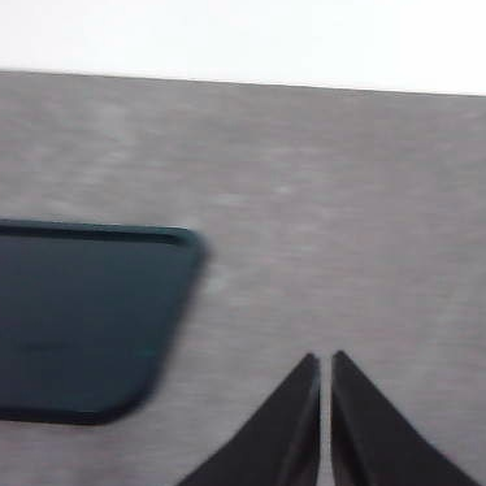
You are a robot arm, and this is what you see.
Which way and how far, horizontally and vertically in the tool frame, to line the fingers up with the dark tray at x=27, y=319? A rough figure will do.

16 centimetres to the left, then 9 centimetres down

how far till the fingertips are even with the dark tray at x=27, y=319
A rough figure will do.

around 18 centimetres

